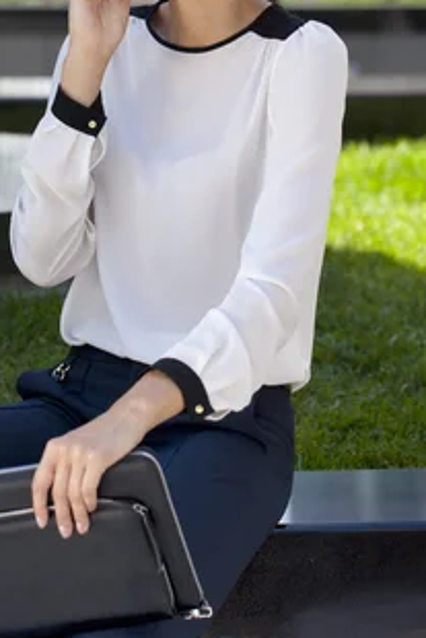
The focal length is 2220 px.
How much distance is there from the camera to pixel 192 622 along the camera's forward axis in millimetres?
3171

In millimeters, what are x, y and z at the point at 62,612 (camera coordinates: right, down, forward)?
(-211, 410, 3131)

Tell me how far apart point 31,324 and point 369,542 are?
2.76 m

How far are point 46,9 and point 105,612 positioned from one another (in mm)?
14800

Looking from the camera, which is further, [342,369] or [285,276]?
[342,369]

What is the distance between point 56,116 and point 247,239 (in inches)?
14.3

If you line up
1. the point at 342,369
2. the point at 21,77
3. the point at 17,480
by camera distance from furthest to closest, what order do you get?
1. the point at 21,77
2. the point at 342,369
3. the point at 17,480

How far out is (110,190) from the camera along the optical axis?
11.4 feet

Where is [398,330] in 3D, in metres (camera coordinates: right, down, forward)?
(0.51, 0.03, 6.17)

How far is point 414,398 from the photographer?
17.7 feet

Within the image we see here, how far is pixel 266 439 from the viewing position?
3341 mm

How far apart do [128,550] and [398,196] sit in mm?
5960

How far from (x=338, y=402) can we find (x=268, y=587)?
1753 mm

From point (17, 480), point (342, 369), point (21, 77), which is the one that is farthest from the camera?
point (21, 77)

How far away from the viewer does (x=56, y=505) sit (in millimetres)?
3067

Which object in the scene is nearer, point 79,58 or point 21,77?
point 79,58

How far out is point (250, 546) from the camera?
3.27 m

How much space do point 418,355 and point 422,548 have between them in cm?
232

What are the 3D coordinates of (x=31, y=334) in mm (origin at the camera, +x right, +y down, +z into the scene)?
(-499, 43, 6119)

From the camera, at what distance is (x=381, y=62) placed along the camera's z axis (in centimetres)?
1766

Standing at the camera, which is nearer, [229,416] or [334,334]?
[229,416]

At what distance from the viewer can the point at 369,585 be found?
11.9 ft

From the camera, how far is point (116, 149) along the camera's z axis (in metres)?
3.49
